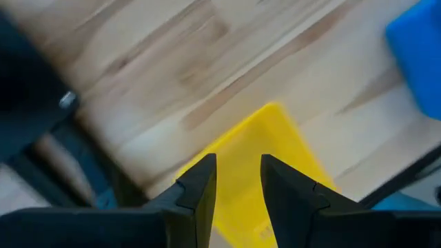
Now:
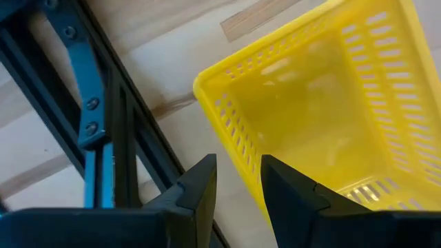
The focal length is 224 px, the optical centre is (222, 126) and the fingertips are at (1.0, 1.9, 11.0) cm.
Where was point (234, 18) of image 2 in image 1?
[189, 116]
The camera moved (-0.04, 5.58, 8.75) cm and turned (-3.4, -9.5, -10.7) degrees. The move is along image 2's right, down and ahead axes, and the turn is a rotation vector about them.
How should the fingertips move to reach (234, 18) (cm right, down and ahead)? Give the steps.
Same point in image 1: (189, 116)
Lens distortion: small
With the camera's turn undone = (189, 116) rotated by (3.4, 9.5, 10.7) degrees = (230, 100)
Shift in y = 100 - 18 = 82 px
Pixels from centre = 100 - 126 = -26 px
Depth = (focal length * move down - pixels from centre * move ahead) / shift = (224 * 5.58 - (-26) * 8.75) / 82 = (1249.92 - (-227.5)) / 82 = 1477.42 / 82 = 18.0 cm
Right of the camera = (x - centre x) * depth / focal length = (234 - 222) * 18.0 / 224 = 1.0 cm
Down from the camera = (y - centre y) * depth / focal length = (18 - 126) * 18.0 / 224 = -8.7 cm
Offset = (right, down, depth) - fingertips = (1.0, -8.7, 18.0) - (1.0, 1.9, 11.0) = (0.0, -10.6, 7.0) cm
Is that point where the fingertips would close? no
